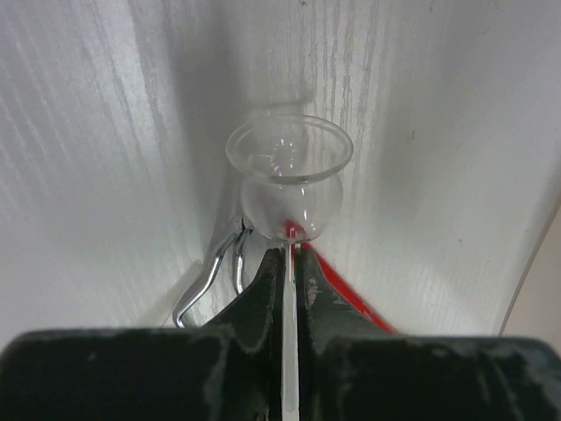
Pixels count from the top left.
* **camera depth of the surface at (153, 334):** 3.5 centimetres
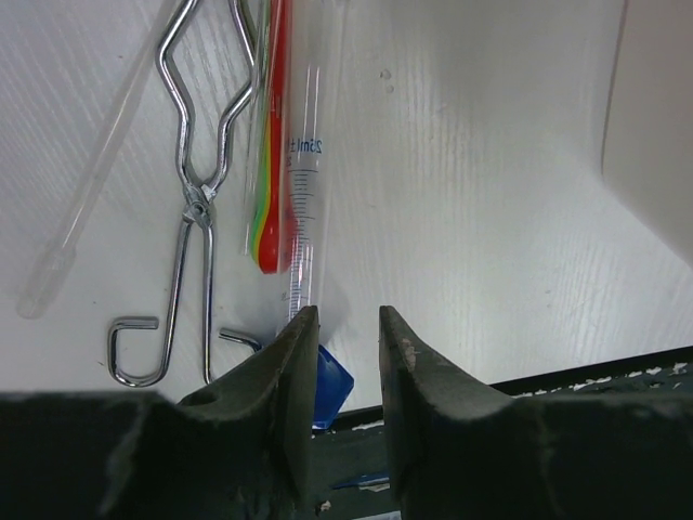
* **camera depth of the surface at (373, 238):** 19.3 centimetres
